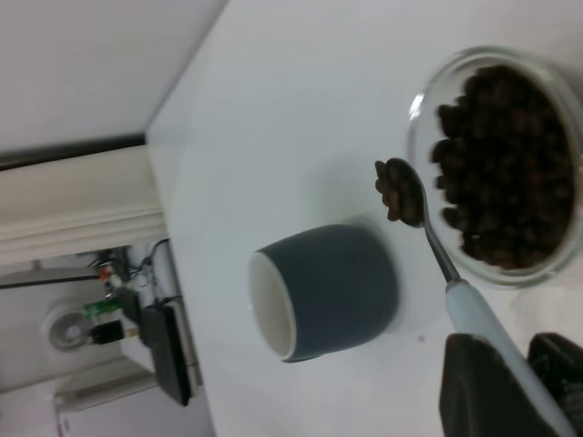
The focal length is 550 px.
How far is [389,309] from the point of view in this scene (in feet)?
1.279

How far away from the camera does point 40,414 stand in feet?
9.896

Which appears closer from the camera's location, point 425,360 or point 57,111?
point 425,360

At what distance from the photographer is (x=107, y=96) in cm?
74.1

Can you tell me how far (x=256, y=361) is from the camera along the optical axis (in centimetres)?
70.0

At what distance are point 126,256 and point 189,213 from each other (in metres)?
1.069

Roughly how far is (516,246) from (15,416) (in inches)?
131.11

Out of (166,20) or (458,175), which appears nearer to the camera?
(458,175)

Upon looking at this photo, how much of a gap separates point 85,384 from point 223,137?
9.701 ft

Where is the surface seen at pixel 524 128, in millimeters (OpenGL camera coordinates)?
(84, 34, -197)

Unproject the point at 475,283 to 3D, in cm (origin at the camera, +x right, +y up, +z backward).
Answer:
(11.1, -3.5, -32.7)

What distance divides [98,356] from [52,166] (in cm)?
258.2

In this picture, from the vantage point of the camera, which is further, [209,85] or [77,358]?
[77,358]

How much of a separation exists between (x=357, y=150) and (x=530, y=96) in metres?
0.213

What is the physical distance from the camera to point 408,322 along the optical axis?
0.395 metres

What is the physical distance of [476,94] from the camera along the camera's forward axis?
0.208 metres

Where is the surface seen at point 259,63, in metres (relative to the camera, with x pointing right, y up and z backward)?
(-0.025, 0.148, -0.511)

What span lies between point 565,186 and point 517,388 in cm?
10.8

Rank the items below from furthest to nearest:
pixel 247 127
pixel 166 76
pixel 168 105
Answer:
pixel 168 105 > pixel 166 76 > pixel 247 127

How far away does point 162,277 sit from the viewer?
1.440 meters

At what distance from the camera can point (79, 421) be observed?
2.836 metres

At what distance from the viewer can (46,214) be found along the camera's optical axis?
865 millimetres

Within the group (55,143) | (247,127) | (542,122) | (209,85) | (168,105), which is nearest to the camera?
(542,122)
